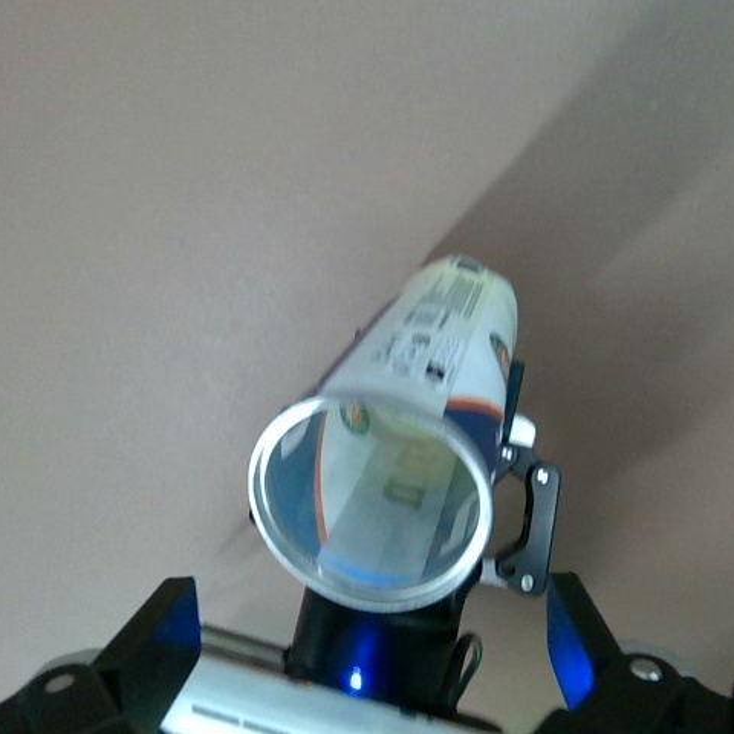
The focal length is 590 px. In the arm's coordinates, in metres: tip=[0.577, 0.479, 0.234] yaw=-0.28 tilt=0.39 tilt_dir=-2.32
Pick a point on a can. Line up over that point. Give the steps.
Can: pixel (360, 520)
Where the gripper would land: (458, 304)
Offset right in the image ~ -0.017 m
Offset up in the image ~ -0.017 m
Image right, in the arm's axes = (cos(yaw), sin(yaw)) = (cos(-0.28), sin(-0.28)) = (0.961, -0.276)
Image up, in the arm's axes = (-sin(yaw), cos(yaw)) = (0.276, 0.961)
Move = offset right * image right + offset up * image up = -0.017 * (0.961, -0.276) + (-0.017) * (0.276, 0.961) = (-0.021, -0.012) m
Target = tip + move = (0.577, 0.479) + (-0.021, -0.012) = (0.556, 0.467) m
Distance to move = sqrt((-0.021)**2 + (-0.012)**2) = 0.024 m
Already lined up (within 0.02 m)? 0.024 >= 0.02, so no
